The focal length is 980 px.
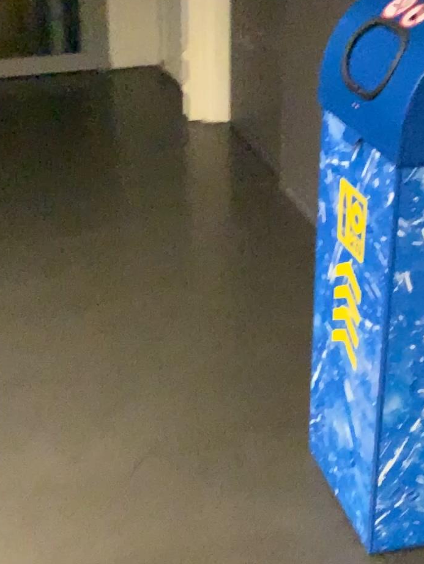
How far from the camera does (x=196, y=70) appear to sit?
4438 mm

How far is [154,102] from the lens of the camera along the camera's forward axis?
4871mm

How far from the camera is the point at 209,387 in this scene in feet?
8.52

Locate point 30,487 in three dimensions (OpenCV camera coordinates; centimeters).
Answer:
(-42, 48, 223)

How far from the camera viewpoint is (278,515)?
2.14 meters

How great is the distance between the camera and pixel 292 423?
2462mm

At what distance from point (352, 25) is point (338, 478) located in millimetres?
879

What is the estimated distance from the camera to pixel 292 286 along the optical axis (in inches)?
121

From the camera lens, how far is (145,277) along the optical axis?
10.4 ft

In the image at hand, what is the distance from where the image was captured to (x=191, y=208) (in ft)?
12.0

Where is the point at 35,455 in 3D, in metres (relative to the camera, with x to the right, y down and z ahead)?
(-0.43, 0.42, 2.34)

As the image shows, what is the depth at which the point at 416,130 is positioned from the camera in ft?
5.31

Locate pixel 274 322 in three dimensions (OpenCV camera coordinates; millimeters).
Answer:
(182, 120, 2880)
